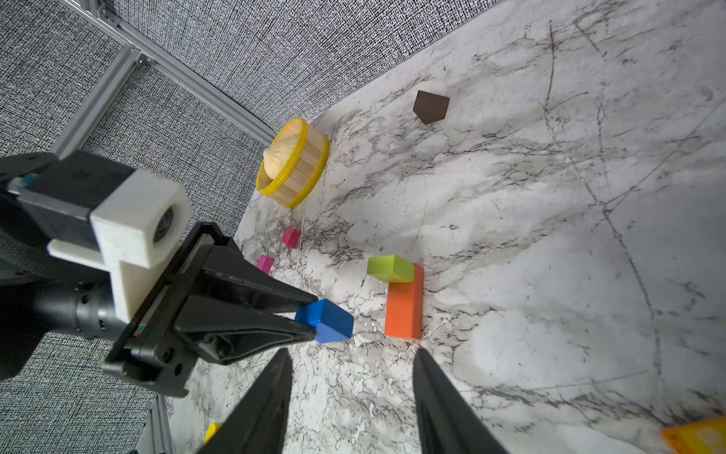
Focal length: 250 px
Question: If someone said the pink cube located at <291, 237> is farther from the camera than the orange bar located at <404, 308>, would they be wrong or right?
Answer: right

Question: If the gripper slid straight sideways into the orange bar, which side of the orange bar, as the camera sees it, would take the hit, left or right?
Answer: left

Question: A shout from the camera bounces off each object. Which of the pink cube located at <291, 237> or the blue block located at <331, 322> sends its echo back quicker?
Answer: the blue block

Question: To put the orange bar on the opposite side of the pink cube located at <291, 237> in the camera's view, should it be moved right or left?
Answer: left

